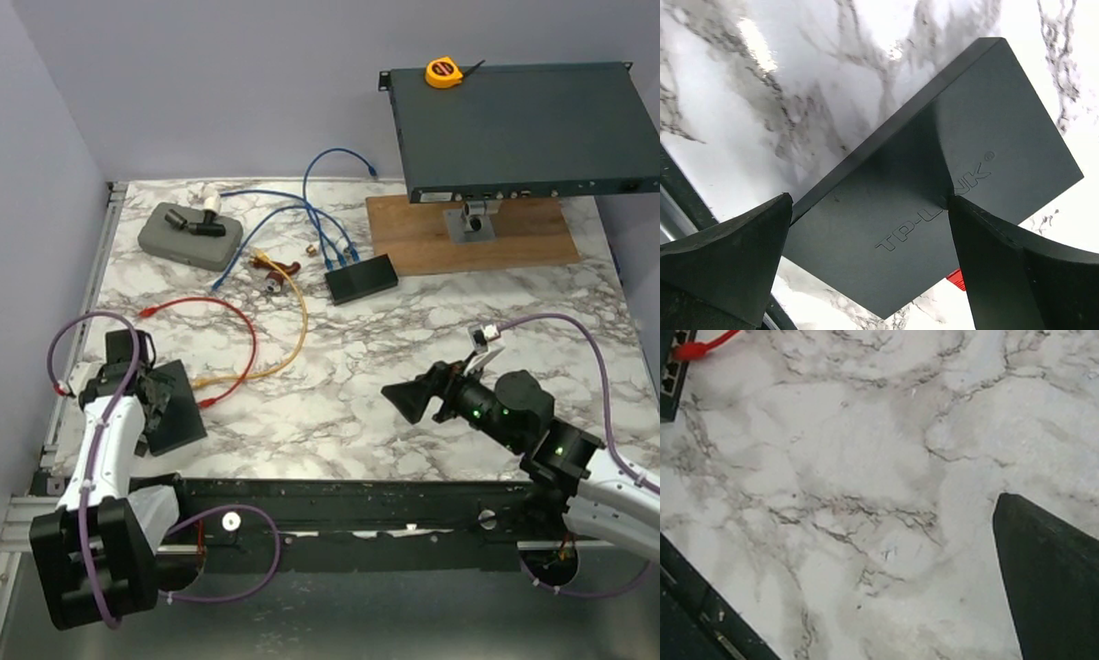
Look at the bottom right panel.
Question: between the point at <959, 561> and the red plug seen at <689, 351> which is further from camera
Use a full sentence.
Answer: Measured from the camera, the farther of the point at <959, 561> and the red plug seen at <689, 351> is the red plug seen at <689, 351>.

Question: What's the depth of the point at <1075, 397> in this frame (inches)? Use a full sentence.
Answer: The distance from the camera to the point at <1075, 397> is 11.2 inches.

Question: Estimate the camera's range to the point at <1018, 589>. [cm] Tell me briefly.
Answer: The depth of the point at <1018, 589> is 13.1 centimetres.

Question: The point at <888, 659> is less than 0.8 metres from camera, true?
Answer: yes

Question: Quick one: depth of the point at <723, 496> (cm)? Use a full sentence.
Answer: The range from the camera to the point at <723, 496> is 41.5 centimetres.

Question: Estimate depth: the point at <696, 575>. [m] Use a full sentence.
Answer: The camera sees the point at <696, 575> at a depth of 0.414 metres.

